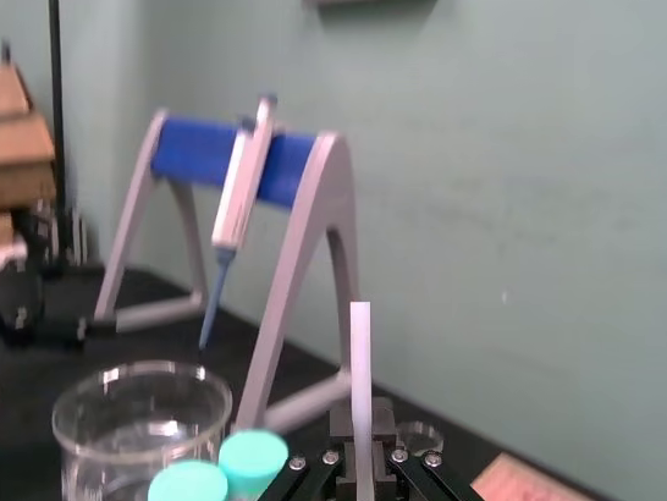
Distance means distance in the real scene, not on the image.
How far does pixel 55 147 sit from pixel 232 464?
111.0 centimetres

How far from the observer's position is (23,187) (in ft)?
5.250

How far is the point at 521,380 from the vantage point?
2.334ft

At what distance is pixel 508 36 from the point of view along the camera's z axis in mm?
653

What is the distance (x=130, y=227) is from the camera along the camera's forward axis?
0.576 meters

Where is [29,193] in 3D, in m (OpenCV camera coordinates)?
(-1.036, -0.194, 1.619)

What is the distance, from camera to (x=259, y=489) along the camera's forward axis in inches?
8.63

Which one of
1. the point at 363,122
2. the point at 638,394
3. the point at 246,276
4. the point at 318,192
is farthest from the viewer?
the point at 246,276

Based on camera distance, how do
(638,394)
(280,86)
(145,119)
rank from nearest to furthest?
(638,394) < (280,86) < (145,119)

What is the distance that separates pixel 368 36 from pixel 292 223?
1.708ft

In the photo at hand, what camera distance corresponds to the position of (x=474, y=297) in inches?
29.18

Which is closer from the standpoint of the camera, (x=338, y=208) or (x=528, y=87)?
(x=338, y=208)

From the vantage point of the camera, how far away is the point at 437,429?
475 mm

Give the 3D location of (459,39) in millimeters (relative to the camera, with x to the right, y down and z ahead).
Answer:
(185, -309, 698)

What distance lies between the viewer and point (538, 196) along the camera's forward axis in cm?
65.9

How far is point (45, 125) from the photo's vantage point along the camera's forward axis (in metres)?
1.590

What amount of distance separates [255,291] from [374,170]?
15.87 inches

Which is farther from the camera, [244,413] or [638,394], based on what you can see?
[638,394]

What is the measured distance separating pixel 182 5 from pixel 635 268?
1.073m

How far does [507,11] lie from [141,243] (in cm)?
117.4

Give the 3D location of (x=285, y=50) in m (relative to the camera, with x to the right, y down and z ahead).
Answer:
(-0.094, -0.386, 0.920)

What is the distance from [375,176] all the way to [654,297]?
0.441 metres
